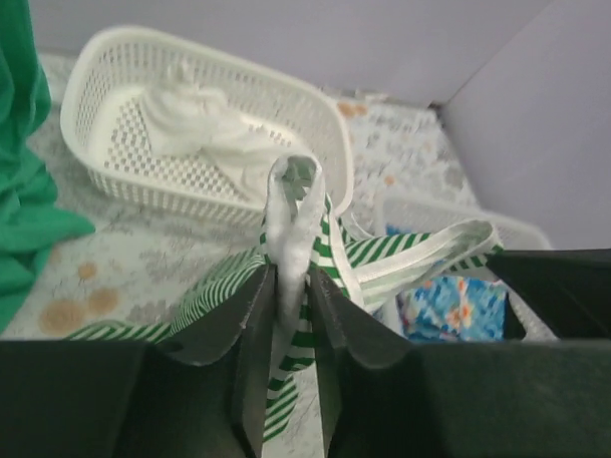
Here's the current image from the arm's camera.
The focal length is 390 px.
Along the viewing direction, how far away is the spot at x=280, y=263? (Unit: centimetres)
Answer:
14.3cm
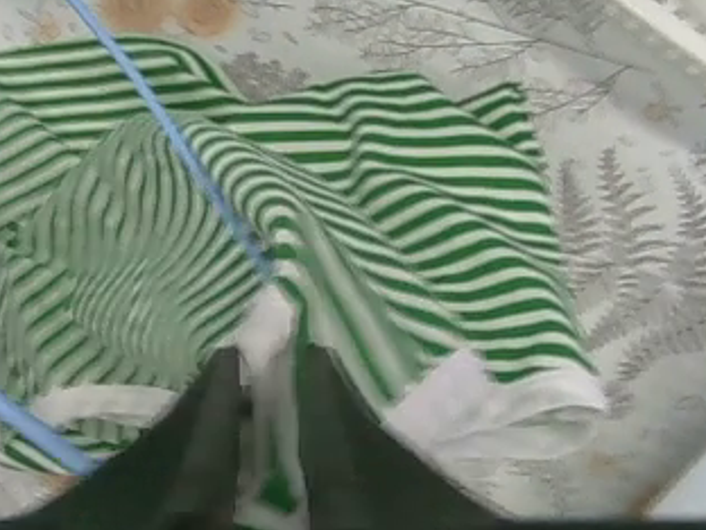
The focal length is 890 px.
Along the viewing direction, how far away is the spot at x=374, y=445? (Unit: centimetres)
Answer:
9.8cm
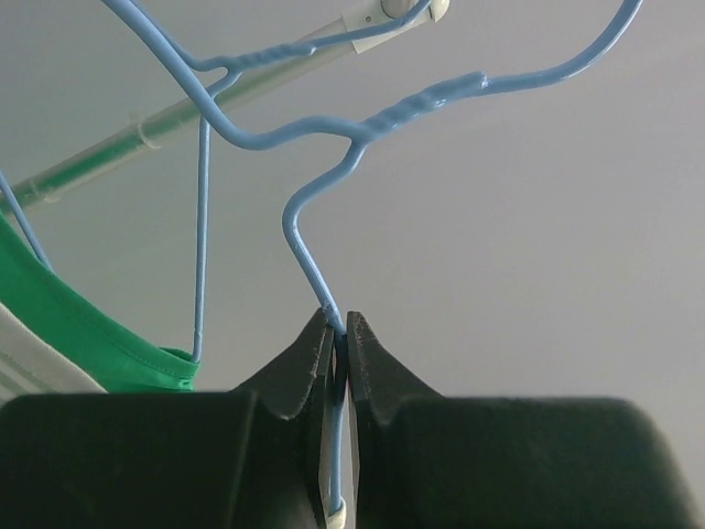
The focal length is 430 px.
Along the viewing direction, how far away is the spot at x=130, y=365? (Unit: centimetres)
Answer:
21.4cm
